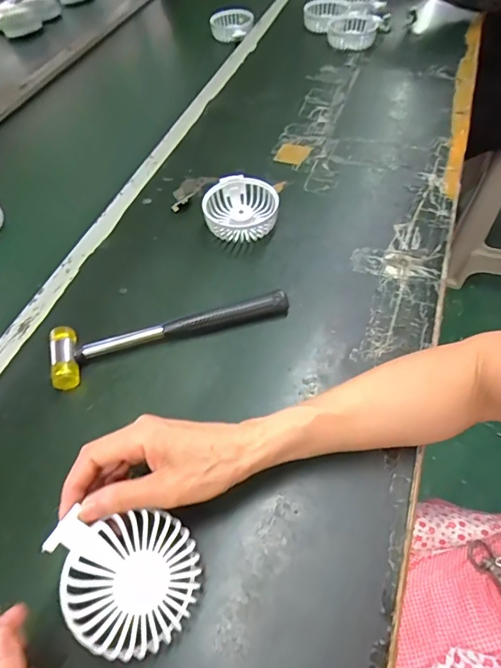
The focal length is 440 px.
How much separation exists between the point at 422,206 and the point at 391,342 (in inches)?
8.47

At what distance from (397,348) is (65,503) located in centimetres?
31.6

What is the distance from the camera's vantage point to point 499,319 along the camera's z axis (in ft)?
4.105

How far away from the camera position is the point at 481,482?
0.992 m

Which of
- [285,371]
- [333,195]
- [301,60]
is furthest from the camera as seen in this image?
[301,60]

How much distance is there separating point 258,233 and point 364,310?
161 mm

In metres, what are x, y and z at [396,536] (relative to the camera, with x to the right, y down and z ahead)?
(0.111, 0.154, 0.331)

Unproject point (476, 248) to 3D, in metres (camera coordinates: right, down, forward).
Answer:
(0.619, -0.236, 1.198)

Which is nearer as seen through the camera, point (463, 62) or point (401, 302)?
point (401, 302)

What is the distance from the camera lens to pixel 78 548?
0.906 ft

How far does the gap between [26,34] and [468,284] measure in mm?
1322

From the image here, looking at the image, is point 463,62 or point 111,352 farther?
point 463,62

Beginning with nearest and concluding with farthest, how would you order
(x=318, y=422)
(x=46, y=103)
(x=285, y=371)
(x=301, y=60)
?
(x=318, y=422)
(x=285, y=371)
(x=301, y=60)
(x=46, y=103)

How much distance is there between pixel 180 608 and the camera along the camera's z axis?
28.3 centimetres

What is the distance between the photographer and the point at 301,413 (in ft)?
1.094

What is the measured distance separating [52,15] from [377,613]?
1.378 meters

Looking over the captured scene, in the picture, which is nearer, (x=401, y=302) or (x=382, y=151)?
(x=401, y=302)

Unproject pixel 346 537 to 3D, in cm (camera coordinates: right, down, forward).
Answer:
(7.4, 15.6, 33.4)

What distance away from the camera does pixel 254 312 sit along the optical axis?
44.4cm

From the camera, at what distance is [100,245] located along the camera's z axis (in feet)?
1.730

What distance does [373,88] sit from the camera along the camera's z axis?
723 millimetres

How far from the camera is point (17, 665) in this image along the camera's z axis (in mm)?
233

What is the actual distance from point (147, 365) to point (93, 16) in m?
1.138
